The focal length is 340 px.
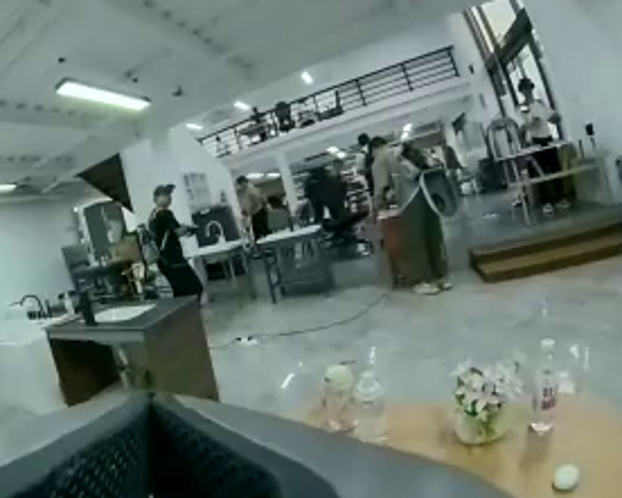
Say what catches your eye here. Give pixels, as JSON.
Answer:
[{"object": "table", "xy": [562, 485]}]

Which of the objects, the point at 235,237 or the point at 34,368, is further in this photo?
the point at 235,237

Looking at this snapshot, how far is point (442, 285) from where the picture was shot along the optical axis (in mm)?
3445

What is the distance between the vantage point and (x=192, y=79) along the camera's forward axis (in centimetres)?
364.1

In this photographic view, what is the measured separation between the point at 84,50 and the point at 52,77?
1.681 ft

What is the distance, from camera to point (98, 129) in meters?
3.824

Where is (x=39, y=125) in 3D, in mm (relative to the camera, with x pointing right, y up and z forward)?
(-2809, 1400, 2730)

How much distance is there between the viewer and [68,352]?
1590mm

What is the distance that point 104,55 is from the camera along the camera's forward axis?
2.414m

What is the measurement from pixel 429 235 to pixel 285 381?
6.510ft

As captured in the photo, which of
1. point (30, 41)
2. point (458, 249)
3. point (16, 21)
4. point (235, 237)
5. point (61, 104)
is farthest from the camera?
point (235, 237)

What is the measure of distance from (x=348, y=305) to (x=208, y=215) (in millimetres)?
2264

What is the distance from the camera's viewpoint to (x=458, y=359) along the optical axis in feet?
7.083

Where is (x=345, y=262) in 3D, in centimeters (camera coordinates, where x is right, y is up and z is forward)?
(40.7, -15.6, 422.6)

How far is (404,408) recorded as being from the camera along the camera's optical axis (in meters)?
1.059

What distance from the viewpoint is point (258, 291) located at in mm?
4572

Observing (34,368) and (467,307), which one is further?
(467,307)

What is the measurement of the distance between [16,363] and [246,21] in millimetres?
3643
